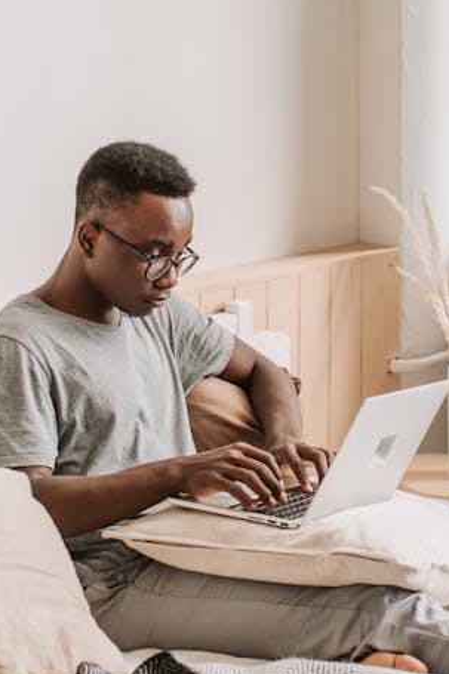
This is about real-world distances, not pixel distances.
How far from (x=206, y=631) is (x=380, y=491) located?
328mm

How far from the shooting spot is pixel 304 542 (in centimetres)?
244

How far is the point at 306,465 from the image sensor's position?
8.71 feet

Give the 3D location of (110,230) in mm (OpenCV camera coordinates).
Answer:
(-163, -152, 2637)

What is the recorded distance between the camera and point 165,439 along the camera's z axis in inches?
108

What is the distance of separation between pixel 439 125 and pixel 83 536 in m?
1.36

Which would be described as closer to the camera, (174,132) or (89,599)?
(89,599)

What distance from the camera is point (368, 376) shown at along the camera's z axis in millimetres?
3549

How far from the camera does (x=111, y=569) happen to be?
8.49ft

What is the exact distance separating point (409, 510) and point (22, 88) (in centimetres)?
92

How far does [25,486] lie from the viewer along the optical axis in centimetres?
241

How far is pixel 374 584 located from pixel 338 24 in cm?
143

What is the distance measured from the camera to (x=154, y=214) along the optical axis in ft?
8.63

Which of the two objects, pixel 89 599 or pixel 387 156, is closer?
pixel 89 599

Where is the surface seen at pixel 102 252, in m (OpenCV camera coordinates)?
(-0.17, -0.12, 2.64)

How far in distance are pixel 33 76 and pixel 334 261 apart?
76 cm

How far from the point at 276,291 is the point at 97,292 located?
0.69 meters

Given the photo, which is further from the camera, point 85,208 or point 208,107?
point 208,107

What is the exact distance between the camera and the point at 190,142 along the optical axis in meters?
3.23

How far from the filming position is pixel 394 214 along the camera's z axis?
11.7ft

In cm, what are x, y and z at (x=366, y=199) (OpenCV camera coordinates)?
(28, -27, 362)
